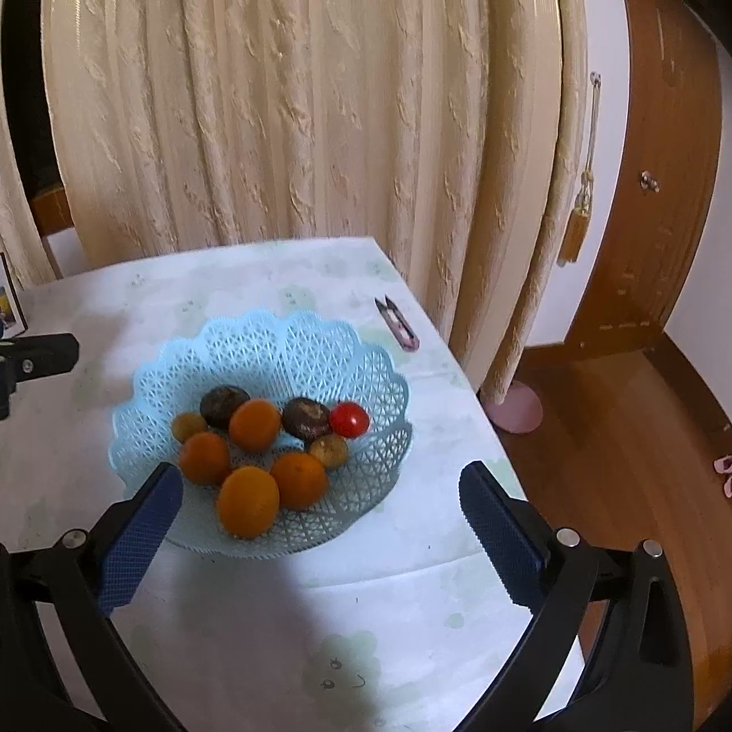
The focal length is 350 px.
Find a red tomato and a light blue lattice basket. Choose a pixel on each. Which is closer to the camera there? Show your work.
Red tomato: at (348, 420), depth ≈ 24.4 cm
Light blue lattice basket: at (279, 359), depth ≈ 30.8 cm
Comparison: 24.4 < 30.8
Closer: red tomato
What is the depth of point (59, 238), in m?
0.670
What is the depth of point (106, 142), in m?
0.514
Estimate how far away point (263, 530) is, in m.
0.181
